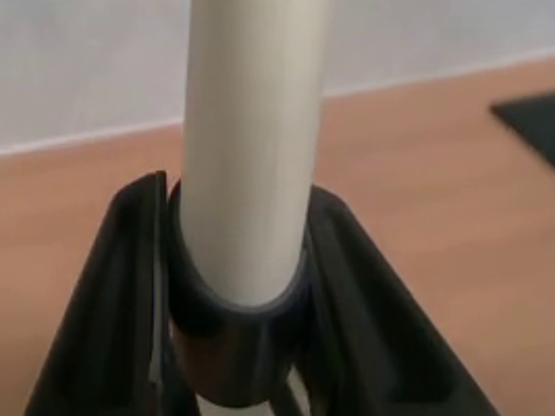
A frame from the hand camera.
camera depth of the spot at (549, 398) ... 484 millimetres.
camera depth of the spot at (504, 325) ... 532 millimetres.
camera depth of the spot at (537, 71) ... 850 millimetres.
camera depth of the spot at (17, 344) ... 457 millimetres.
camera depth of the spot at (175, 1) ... 631 millimetres.
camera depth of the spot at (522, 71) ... 848 millimetres.
